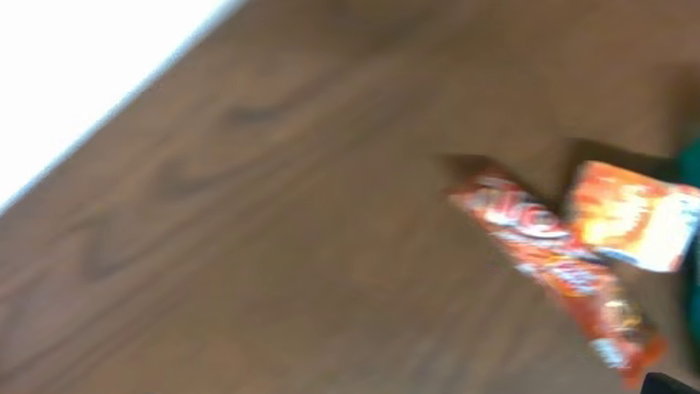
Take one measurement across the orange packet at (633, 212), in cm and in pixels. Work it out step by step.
Actual size ≈ 5.3 cm
Endpoints: (622, 258), (643, 176)
Size in pixels = sqrt((643 - 622)^2 + (258 - 176)^2) = 85 px
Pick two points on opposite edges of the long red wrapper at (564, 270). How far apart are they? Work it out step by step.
Actual size ≈ 16.4 cm
Endpoints: (475, 175), (650, 361)
Size in pixels = sqrt((650 - 475)^2 + (361 - 175)^2) = 255 px
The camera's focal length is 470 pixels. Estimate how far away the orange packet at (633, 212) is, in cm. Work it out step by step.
Distance = focal length * actual size / size in pixels = 470 * 5.3 / 85 = 29.3 cm
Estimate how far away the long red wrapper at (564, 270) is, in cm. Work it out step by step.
Distance = focal length * actual size / size in pixels = 470 * 16.4 / 255 = 30.2 cm
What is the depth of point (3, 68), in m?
0.321
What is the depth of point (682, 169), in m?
0.314
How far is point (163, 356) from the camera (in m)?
0.366
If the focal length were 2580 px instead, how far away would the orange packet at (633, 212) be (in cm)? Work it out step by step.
Distance = focal length * actual size / size in pixels = 2580 * 5.3 / 85 = 160.9 cm
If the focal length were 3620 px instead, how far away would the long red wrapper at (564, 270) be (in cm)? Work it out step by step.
Distance = focal length * actual size / size in pixels = 3620 * 16.4 / 255 = 232.8 cm
